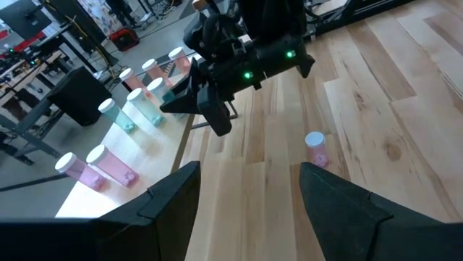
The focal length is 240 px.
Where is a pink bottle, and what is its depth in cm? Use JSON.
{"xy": [71, 166], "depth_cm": 30.1}
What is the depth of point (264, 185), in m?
0.40
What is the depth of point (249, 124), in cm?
51.3
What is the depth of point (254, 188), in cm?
39.9
